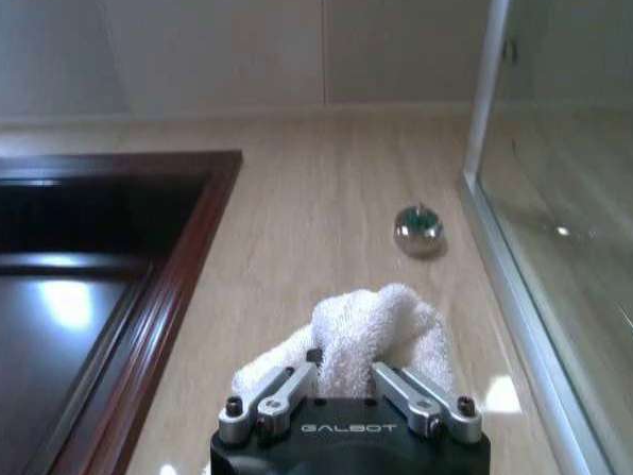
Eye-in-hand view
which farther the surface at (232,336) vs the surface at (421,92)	the surface at (421,92)
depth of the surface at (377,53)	97.0 centimeters
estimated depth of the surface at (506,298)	52.9 centimeters
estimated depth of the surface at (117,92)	108.3 centimeters
